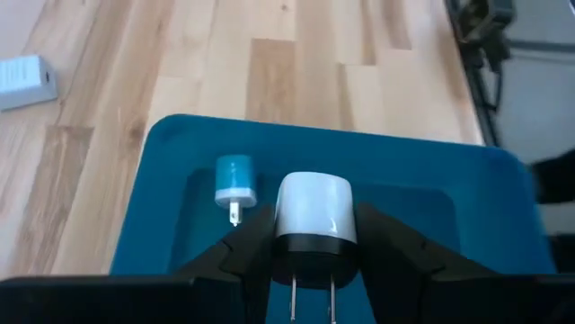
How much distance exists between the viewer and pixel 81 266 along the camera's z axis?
0.214m

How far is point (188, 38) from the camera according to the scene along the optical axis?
0.995ft

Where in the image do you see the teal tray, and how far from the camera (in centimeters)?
(421,180), 24.8 centimeters

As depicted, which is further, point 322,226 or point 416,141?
point 416,141

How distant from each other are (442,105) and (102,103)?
0.331 m

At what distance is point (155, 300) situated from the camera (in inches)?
1.37

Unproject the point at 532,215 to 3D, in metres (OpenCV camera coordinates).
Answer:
(0.153, 0.032, 0.182)

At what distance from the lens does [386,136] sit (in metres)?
0.198

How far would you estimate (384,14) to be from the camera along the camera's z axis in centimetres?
34.0

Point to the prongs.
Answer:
(293, 299)

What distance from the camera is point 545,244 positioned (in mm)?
174

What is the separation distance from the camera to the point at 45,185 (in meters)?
0.234

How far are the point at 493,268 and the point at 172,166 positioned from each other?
9.57 inches

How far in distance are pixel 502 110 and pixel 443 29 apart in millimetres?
118

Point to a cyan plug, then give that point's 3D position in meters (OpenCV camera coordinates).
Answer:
(235, 180), at (-0.039, 0.011, 0.214)

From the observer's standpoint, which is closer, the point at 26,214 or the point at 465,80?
the point at 26,214

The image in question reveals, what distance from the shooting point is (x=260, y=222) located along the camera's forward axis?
8.6cm

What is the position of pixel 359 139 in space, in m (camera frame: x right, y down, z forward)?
(0.049, -0.018, 0.202)

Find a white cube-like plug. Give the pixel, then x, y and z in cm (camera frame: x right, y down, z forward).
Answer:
(314, 209), at (0.8, 1.5, 9.9)

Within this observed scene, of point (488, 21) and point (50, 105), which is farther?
point (488, 21)

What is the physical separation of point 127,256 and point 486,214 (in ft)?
0.811
